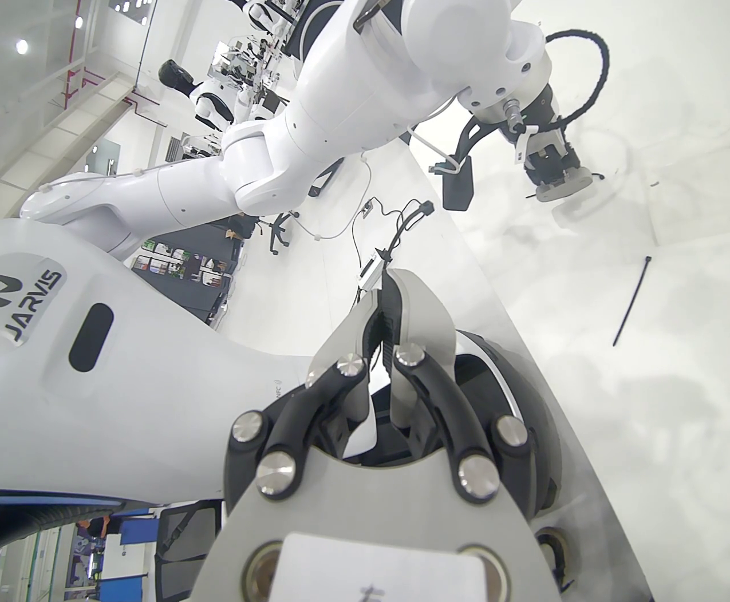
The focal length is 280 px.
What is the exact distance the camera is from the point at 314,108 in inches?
9.37

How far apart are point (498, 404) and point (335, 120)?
77.6cm

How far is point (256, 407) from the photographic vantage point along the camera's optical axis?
38.1 centimetres

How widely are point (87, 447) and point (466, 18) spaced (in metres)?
0.423

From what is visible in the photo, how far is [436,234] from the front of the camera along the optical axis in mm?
1399

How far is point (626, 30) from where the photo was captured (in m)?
0.305

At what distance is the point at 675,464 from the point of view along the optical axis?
209 mm

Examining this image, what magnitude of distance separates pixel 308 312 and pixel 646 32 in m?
2.134

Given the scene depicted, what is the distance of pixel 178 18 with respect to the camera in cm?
395.5

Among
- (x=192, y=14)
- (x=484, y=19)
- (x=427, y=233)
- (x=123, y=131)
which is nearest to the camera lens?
(x=484, y=19)

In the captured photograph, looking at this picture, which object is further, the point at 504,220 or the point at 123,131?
the point at 123,131

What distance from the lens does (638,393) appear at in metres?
0.241

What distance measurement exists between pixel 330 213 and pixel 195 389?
2228 millimetres

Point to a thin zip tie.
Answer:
[632, 302]

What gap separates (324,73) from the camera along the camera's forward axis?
0.213 meters

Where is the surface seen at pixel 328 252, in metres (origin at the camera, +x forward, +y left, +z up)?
(2.213, 0.268, 0.394)

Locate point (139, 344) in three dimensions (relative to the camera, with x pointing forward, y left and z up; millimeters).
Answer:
(282, 232, -45)

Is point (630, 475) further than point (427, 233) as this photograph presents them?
No
